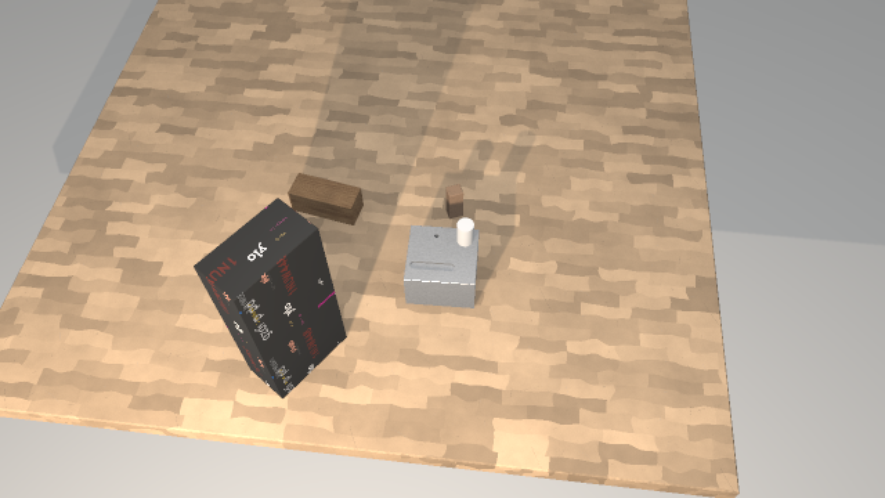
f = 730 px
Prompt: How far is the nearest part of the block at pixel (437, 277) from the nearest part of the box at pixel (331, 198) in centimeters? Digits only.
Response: 9

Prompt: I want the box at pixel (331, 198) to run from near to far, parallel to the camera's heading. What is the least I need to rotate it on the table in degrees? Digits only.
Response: 72

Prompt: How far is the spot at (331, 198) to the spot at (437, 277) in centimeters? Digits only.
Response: 21

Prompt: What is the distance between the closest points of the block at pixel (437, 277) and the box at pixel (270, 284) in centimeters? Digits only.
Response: 9

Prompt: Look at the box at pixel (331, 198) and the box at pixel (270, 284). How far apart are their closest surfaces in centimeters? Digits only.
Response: 14

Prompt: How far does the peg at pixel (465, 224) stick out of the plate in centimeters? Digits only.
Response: 3

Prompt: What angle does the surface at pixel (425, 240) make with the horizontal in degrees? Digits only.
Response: 0

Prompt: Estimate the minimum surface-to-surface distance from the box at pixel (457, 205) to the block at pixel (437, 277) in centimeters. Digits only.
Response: 6

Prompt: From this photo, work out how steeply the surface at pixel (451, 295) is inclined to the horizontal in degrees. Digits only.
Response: 90

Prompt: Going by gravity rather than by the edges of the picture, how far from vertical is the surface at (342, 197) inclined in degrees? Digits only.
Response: 90

